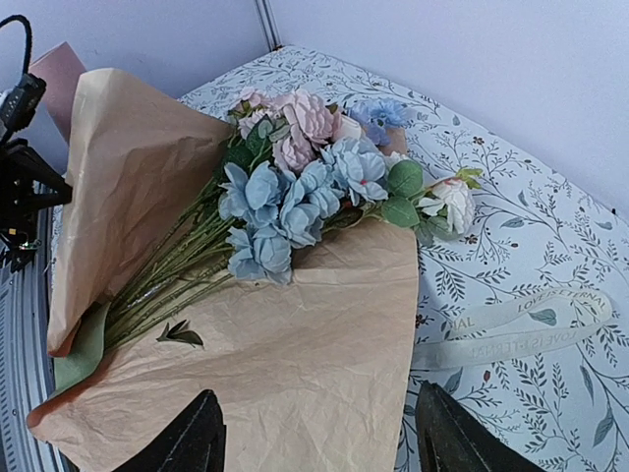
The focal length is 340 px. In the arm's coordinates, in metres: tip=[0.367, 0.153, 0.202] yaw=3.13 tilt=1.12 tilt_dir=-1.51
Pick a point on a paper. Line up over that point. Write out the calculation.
Paper: pixel (305, 361)
Where the gripper would land: (351, 433)
Error right in the picture ≈ -0.036 m
Error up in the picture ≈ 0.063 m
Picture right, in the arm's axes = (cos(yaw), sin(yaw)) = (cos(3.13), sin(3.13)) = (-1.000, 0.012)
Picture up, in the arm's axes = (-sin(yaw), cos(yaw)) = (-0.012, -1.000)
Move = error right * picture right + error up * picture up = -0.036 * (-1.000, 0.012) + 0.063 * (-0.012, -1.000) = (0.035, -0.063) m
Goal = tip + move = (0.367, 0.153) + (0.035, -0.063) = (0.402, 0.090) m
Length of the move = sqrt(0.035^2 + (-0.063)^2) = 0.072 m
Lined up before moving (within 0.02 m)? 0.072 >= 0.02, so no
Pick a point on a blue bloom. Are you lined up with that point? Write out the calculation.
Blue bloom: pixel (357, 161)
Where the gripper would land: (351, 433)
Error right in the picture ≈ 0.024 m
Error up in the picture ≈ 0.215 m
Picture right, in the arm's axes = (cos(yaw), sin(yaw)) = (cos(3.13), sin(3.13)) = (-1.000, 0.012)
Picture up, in the arm's axes = (-sin(yaw), cos(yaw)) = (-0.012, -1.000)
Move = error right * picture right + error up * picture up = 0.024 * (-1.000, 0.012) + 0.215 * (-0.012, -1.000) = (-0.027, -0.215) m
Goal = tip + move = (0.367, 0.153) + (-0.027, -0.215) = (0.340, -0.062) m
Length of the move = sqrt((-0.027)^2 + (-0.215)^2) = 0.217 m
Lined up (within 0.02 m)? 0.217 >= 0.02, so no
